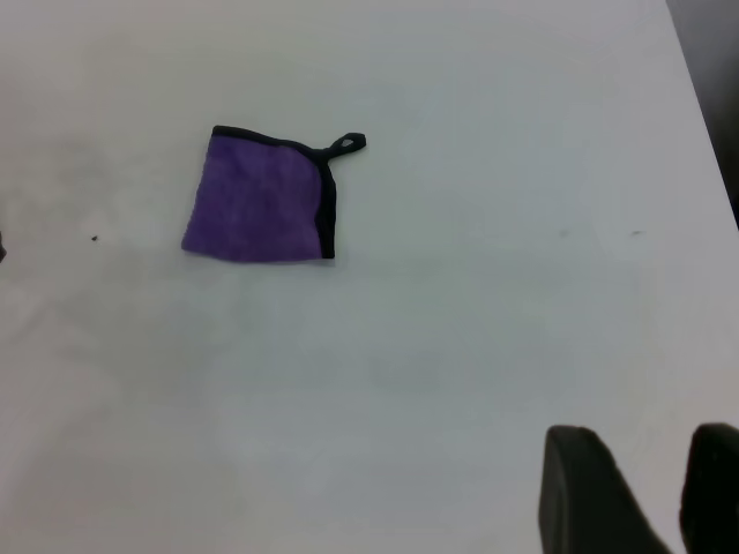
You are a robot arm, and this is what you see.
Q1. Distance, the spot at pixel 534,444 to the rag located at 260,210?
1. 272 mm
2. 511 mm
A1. 1. 272 mm

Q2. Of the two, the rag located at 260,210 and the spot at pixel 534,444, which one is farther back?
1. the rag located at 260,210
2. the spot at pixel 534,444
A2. 1. the rag located at 260,210

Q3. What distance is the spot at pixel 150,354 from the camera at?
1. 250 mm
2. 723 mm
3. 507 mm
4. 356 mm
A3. 3. 507 mm

